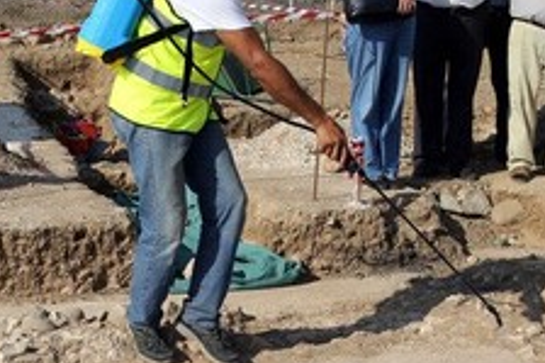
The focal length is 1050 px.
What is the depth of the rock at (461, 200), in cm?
619.9
